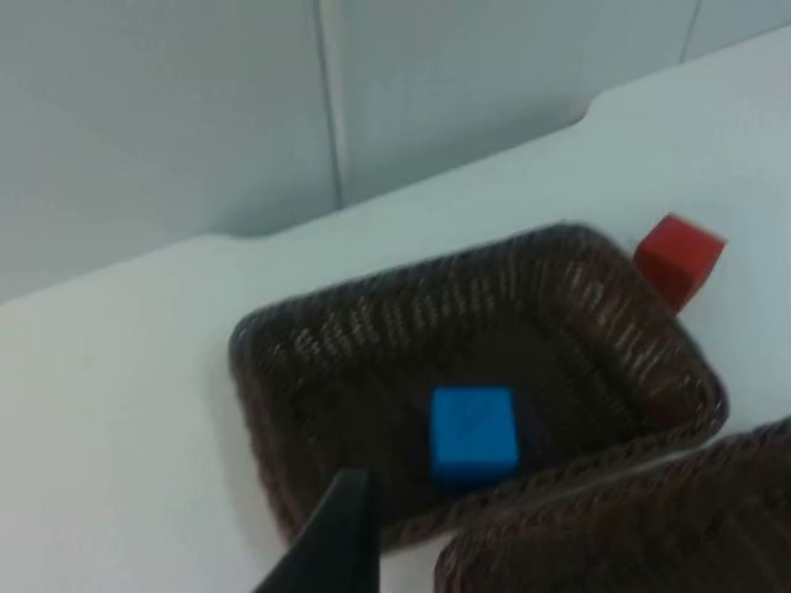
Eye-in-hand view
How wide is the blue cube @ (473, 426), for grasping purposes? 53 mm
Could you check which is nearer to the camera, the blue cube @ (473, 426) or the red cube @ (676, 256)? The blue cube
